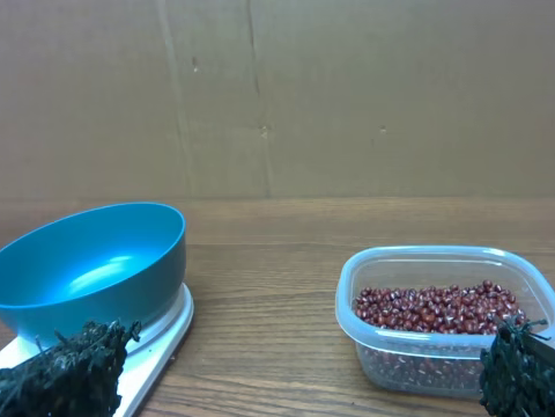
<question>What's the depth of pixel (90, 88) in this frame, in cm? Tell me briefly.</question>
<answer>Roughly 66.1 cm from the viewpoint.</answer>
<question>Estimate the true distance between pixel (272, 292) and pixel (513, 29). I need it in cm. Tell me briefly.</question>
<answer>I'd say 46.9 cm.</answer>
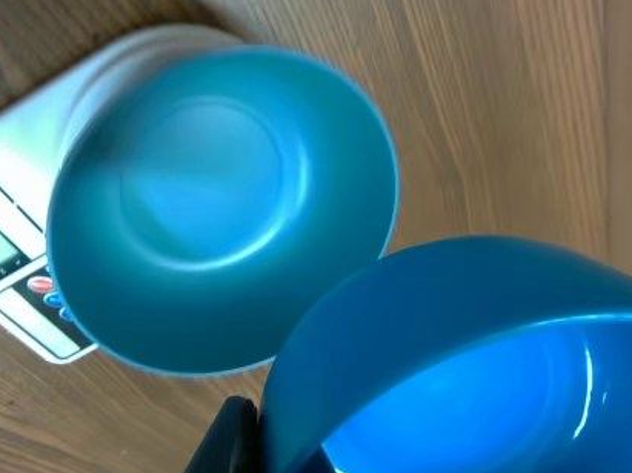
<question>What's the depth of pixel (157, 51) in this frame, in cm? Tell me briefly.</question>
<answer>Roughly 23.7 cm from the viewpoint.</answer>
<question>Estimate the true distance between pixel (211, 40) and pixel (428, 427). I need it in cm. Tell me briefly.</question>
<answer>I'd say 22.0 cm.</answer>
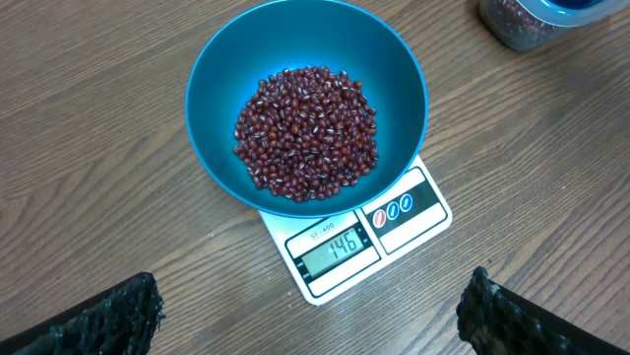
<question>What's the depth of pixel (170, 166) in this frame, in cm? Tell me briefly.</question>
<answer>Roughly 31.2 cm from the viewpoint.</answer>
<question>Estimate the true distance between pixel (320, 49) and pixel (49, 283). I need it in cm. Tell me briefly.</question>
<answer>I'd say 31.6 cm.</answer>
